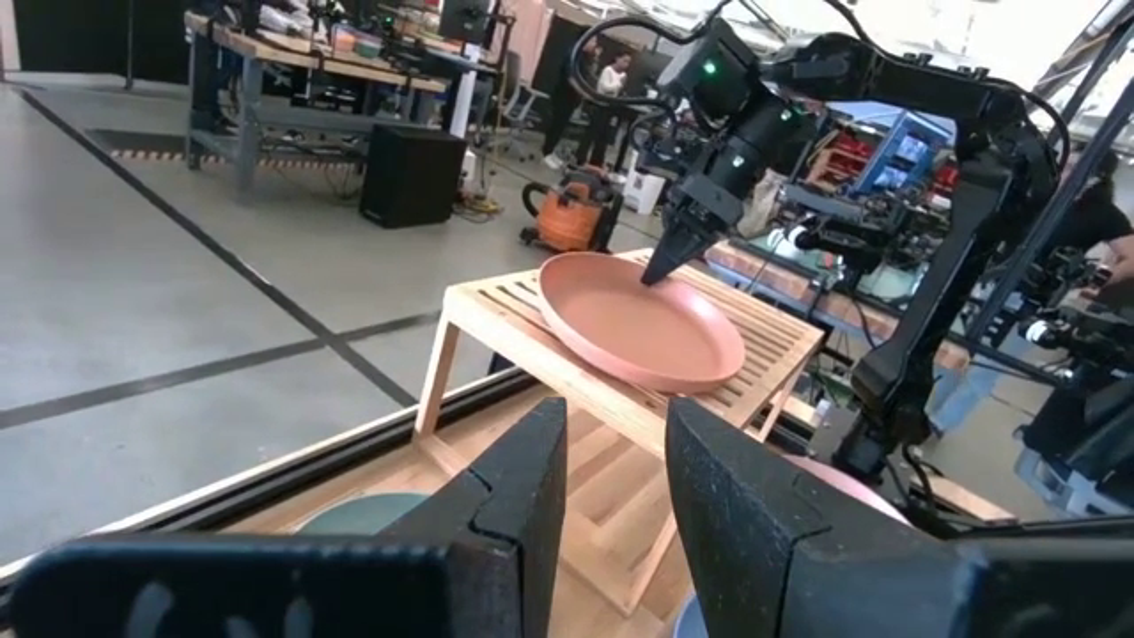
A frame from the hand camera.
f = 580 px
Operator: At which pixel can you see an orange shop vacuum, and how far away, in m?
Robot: column 571, row 217, 3.6 m
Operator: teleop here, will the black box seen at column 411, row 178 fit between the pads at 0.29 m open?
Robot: no
